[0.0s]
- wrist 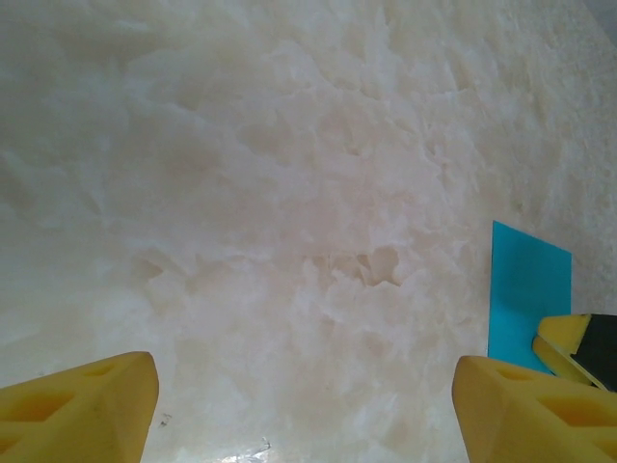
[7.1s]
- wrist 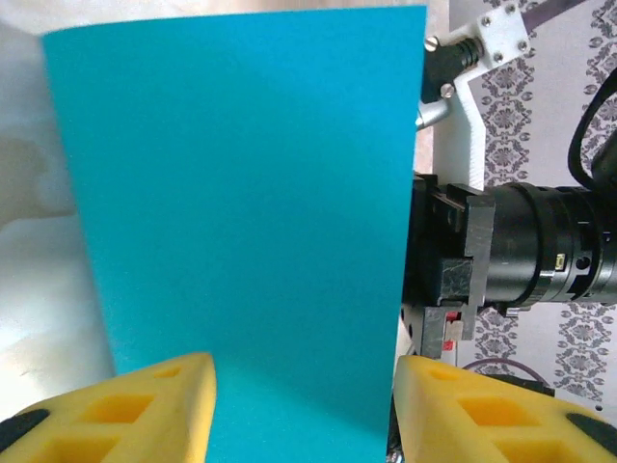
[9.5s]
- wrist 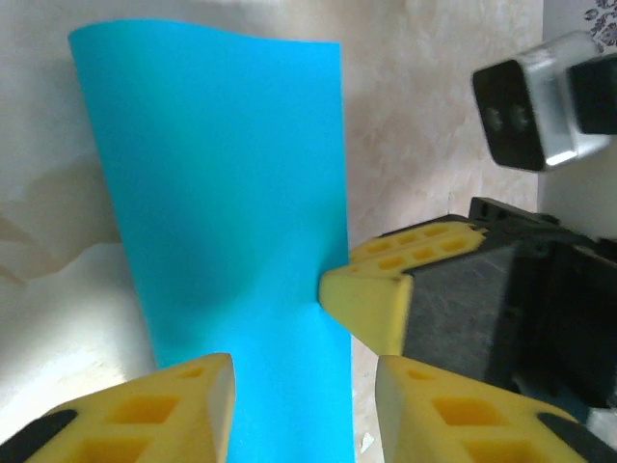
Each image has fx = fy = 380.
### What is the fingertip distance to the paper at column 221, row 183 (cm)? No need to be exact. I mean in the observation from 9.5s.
Around 6 centimeters to the paper at column 221, row 183.

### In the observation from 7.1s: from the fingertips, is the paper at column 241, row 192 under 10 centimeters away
Yes.

